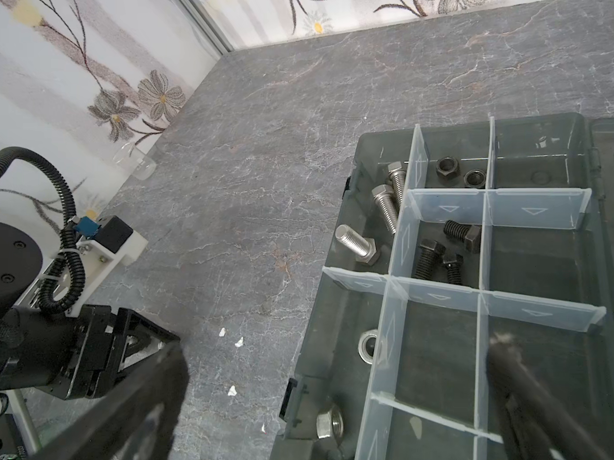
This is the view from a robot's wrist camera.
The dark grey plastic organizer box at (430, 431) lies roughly 17.7 cm from the fingertips.
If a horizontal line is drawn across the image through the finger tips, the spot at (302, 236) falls above it.
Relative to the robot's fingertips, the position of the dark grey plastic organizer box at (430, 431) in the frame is lower.
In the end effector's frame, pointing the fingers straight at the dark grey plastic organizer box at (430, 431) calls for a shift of 7.0 cm right and 15.1 cm down.
